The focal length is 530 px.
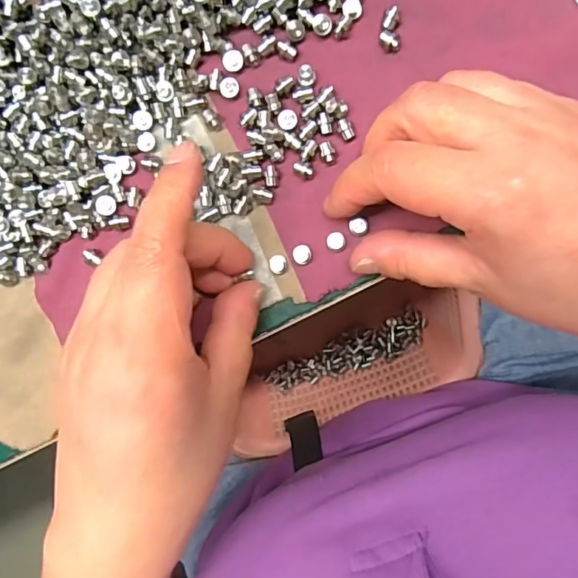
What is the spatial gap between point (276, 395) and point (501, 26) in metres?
0.344

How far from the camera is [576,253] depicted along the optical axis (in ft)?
0.543

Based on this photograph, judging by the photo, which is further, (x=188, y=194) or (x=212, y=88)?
(x=212, y=88)

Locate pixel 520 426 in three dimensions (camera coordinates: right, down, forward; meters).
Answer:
(0.100, 0.059, 0.230)

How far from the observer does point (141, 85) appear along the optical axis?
0.742 ft

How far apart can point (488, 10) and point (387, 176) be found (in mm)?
96

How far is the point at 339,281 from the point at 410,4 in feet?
0.389

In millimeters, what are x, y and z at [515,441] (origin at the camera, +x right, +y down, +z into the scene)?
(94, 64, 222)

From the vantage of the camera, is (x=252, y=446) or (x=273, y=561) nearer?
(x=273, y=561)

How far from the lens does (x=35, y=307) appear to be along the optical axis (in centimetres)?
23.9

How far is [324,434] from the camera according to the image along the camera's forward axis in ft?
1.295

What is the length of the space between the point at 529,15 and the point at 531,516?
194 millimetres

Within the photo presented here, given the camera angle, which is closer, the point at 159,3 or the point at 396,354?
the point at 159,3

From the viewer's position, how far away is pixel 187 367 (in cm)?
17.3

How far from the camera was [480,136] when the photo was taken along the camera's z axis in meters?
0.173

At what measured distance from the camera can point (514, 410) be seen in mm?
245

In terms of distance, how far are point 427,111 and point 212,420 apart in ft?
0.426

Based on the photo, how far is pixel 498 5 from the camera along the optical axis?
0.216m

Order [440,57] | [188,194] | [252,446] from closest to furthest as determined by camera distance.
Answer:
[188,194] < [440,57] < [252,446]

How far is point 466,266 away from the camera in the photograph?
0.643ft

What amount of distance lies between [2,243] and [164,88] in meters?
0.100

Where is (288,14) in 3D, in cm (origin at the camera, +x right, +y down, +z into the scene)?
(0.0, -11.4, 22.3)

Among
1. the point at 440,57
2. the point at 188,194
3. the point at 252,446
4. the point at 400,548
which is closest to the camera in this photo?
the point at 188,194
